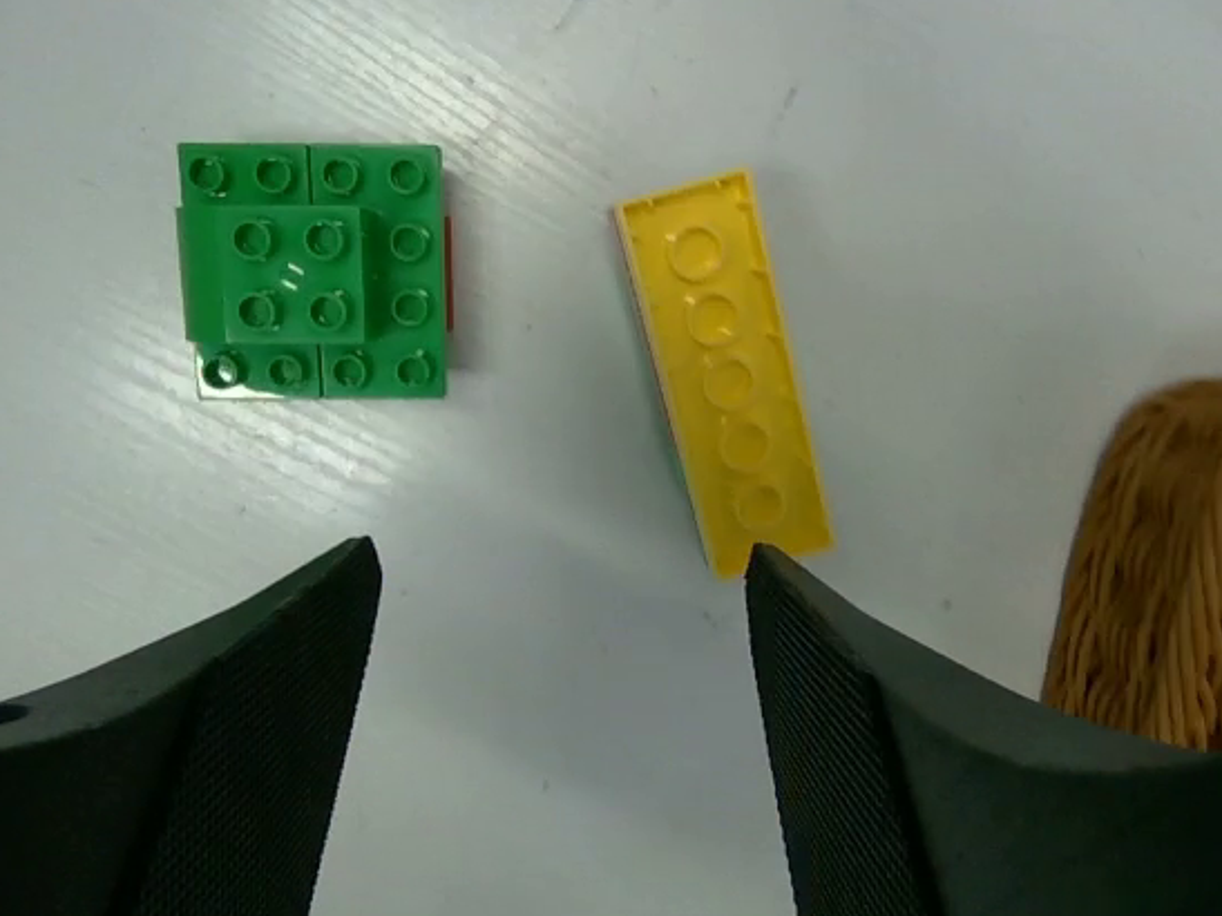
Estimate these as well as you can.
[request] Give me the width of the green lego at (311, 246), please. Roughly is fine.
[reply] 6 cm
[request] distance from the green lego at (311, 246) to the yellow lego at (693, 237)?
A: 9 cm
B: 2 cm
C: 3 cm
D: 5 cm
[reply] A
